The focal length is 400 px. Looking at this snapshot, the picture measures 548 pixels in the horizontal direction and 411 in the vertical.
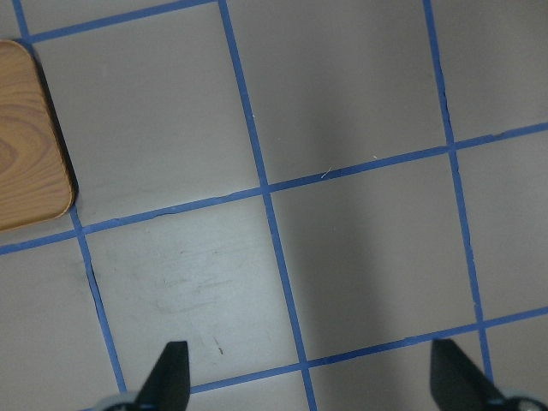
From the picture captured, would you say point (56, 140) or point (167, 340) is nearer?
point (56, 140)

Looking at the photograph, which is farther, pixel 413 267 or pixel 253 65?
pixel 413 267

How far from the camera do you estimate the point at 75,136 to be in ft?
1.596

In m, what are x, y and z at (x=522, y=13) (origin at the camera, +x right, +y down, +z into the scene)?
(0.300, -0.235, 0.482)

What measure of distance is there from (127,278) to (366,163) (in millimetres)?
338

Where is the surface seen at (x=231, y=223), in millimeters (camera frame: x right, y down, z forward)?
(-59, 23, 502)

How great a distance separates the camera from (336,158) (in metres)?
0.496

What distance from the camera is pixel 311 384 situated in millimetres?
527

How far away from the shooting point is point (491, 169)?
0.502m

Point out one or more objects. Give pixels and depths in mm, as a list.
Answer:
- tray [29,145]: 484 mm

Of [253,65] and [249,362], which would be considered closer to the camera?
[253,65]

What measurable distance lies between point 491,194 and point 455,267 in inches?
4.09

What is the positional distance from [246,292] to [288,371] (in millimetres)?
121

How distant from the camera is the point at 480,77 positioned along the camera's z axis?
0.490 m

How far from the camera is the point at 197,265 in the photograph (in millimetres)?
507

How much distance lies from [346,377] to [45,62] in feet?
1.804

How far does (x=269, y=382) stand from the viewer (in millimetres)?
526

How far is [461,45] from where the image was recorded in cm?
48.5
